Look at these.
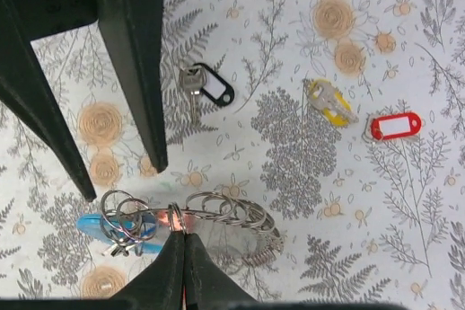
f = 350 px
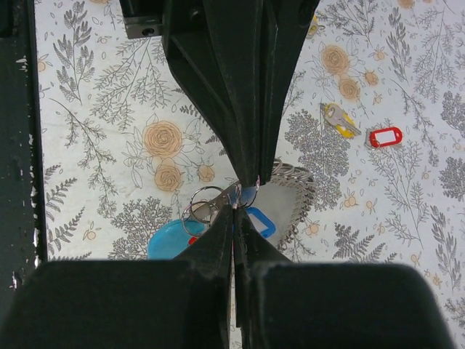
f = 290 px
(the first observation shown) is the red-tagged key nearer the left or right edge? right
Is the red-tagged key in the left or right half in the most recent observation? right
